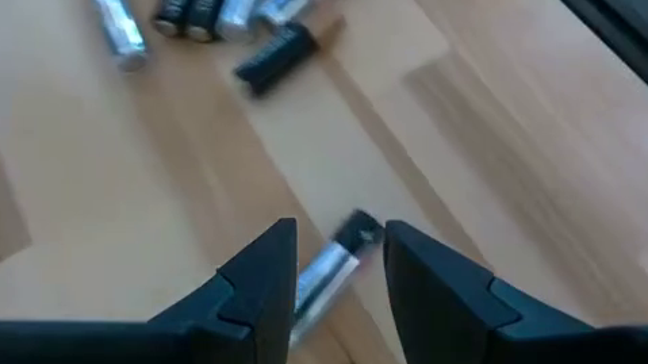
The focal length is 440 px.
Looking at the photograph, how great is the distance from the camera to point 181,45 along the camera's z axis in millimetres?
177

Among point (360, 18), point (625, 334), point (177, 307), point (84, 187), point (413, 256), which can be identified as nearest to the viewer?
point (625, 334)

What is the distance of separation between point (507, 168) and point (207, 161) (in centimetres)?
11.0

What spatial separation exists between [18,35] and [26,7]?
0.015 meters

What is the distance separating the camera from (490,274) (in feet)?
0.254

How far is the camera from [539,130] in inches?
6.64

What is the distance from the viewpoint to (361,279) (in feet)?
0.489

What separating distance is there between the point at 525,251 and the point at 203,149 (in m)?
0.120

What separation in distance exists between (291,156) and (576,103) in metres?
0.113

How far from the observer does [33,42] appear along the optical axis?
17.6cm

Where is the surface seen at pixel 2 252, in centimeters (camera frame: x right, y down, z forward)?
(-11.3, 2.5, 14.8)

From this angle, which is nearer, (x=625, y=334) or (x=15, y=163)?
(x=625, y=334)

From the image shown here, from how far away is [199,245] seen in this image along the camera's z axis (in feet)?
0.495

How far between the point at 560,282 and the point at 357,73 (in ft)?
0.340

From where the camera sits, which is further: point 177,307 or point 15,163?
point 15,163

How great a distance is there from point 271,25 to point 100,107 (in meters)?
0.075

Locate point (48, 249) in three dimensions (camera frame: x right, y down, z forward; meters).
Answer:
(-0.097, 0.024, 0.149)

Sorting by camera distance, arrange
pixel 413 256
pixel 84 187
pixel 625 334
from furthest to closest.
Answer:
pixel 84 187
pixel 413 256
pixel 625 334

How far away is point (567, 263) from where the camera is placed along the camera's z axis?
153mm

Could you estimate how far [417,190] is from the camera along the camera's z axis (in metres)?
0.160

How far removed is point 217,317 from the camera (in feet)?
0.199

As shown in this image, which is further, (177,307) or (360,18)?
(360,18)

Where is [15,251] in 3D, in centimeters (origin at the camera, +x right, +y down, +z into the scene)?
(-10.8, 2.4, 14.8)
